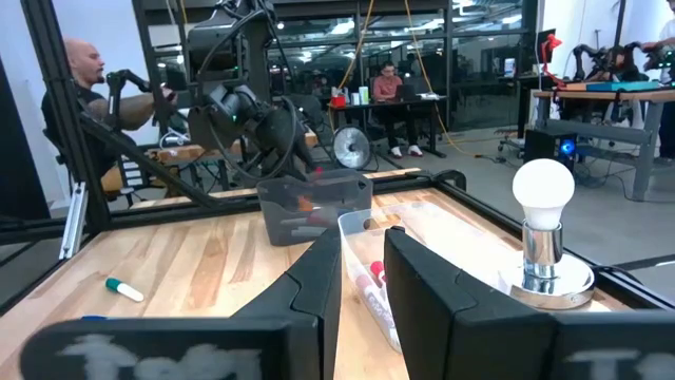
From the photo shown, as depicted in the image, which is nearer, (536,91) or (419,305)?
(419,305)

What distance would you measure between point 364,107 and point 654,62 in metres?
2.387

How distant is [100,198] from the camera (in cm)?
67.4

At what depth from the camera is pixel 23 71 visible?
272.9 centimetres

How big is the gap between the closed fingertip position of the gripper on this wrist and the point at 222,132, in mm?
379

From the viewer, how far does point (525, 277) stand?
38.9 cm

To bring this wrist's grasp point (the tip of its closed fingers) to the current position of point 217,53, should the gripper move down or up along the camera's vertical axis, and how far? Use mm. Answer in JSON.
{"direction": "up", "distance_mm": 194}

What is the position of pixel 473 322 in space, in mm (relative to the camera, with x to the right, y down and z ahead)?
(22, 22, 55)

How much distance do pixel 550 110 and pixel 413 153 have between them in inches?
58.27

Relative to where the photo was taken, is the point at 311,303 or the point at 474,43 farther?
the point at 474,43

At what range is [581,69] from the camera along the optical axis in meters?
3.135

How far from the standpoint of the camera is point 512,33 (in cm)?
422.3

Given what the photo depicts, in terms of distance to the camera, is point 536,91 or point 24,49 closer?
point 24,49

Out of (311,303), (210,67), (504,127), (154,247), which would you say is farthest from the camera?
(504,127)

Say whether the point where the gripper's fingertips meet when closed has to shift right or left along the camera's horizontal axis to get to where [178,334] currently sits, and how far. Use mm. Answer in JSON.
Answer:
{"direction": "left", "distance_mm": 26}

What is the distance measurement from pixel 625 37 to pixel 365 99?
2516mm

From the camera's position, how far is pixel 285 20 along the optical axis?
149.69 inches

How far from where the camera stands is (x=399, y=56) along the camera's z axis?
13.214 feet

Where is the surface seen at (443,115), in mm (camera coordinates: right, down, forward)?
(1360, -908, 4346)

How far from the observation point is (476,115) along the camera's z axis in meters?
4.440

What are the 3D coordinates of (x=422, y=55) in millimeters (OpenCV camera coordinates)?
(1033, -1579, 4100)

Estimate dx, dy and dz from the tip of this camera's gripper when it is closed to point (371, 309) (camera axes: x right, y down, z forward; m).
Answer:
(0.030, 0.120, 0.279)

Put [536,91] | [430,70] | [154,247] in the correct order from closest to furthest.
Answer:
[154,247] < [536,91] < [430,70]

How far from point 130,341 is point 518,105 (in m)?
5.117

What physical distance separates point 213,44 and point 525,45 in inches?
178.27

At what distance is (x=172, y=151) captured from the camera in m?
1.625

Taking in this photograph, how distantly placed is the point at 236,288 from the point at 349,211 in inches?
8.55
